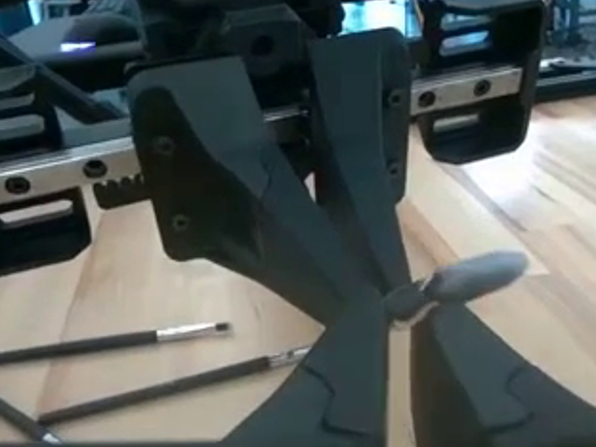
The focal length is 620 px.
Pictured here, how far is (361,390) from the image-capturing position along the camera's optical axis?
0.068 m

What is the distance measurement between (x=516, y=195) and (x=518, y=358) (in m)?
0.380

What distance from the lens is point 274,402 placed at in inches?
2.61

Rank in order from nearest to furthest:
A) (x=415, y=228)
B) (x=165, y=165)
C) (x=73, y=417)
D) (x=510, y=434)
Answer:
(x=510, y=434) → (x=165, y=165) → (x=73, y=417) → (x=415, y=228)

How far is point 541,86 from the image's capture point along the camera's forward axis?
0.618 m

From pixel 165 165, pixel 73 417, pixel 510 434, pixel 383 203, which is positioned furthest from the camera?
pixel 73 417

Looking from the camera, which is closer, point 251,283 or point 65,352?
point 65,352

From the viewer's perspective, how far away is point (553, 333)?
0.293m

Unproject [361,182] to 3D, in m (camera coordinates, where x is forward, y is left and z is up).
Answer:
(0.146, -0.015, 0.010)

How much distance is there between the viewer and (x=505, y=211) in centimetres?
41.3

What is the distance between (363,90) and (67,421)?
20.8 centimetres

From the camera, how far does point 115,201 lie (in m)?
0.195

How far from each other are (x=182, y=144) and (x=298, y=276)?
0.170ft

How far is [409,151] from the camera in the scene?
0.537 metres

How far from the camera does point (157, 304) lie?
36.2cm

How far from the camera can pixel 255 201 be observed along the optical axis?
14.5 cm

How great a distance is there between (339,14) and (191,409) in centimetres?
18.0

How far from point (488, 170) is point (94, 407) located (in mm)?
332

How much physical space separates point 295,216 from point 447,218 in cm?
29.3

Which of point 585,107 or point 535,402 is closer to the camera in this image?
point 535,402

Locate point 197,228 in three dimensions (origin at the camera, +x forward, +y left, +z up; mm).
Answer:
(184, 29, -1)

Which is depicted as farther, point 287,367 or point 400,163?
point 287,367

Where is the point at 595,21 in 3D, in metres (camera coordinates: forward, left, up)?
(3.744, -1.870, 1.268)
